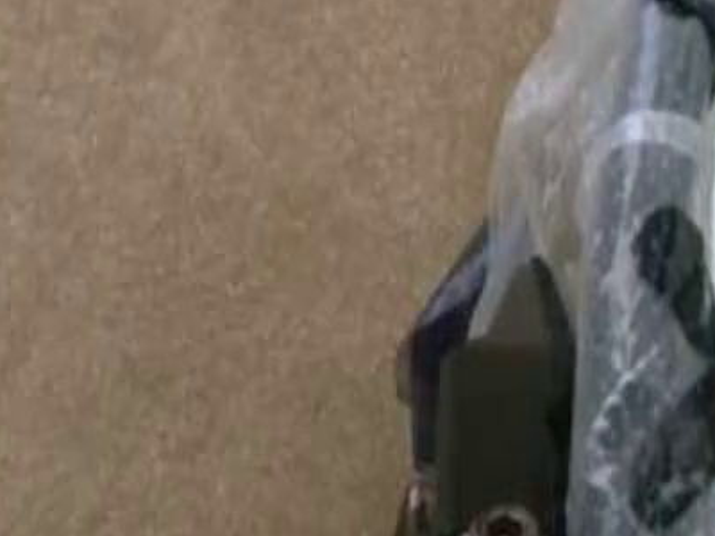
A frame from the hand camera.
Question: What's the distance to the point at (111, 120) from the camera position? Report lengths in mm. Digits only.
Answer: 475

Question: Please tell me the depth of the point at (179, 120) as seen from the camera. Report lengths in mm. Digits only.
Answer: 479

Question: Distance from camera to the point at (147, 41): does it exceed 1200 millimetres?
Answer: No.

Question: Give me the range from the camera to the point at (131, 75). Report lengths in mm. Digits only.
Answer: 485

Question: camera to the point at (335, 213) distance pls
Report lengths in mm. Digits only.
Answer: 471

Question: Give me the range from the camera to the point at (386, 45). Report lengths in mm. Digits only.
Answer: 510

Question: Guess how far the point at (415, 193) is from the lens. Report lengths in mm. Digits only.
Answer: 479

